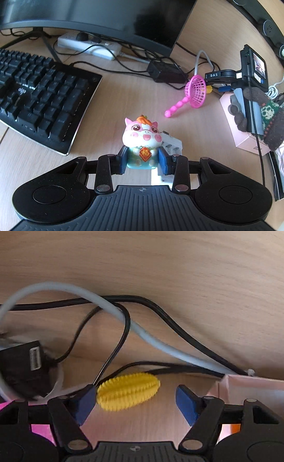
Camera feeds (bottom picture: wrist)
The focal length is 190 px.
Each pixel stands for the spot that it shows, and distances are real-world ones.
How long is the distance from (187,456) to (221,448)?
1.2 centimetres

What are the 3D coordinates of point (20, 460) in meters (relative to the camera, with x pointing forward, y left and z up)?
(0.044, 0.036, -0.034)

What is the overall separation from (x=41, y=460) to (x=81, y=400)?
0.059 metres

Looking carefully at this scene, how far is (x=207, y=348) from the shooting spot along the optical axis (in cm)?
19.5

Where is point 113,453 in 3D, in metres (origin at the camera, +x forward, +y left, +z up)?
(0.054, 0.008, -0.032)

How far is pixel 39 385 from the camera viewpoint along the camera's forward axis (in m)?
0.190

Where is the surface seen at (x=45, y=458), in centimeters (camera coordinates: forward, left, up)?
(4.7, 2.9, -3.3)

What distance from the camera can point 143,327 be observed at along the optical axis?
0.633 ft

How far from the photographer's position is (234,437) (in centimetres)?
6.1

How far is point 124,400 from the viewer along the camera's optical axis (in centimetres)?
18.5

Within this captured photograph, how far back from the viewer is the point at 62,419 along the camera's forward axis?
7.4 centimetres

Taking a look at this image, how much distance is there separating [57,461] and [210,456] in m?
0.048

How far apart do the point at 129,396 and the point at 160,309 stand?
8.6 cm

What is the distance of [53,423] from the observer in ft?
0.230

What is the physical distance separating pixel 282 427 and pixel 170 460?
49 mm

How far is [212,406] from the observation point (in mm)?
90

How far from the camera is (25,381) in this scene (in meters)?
0.179
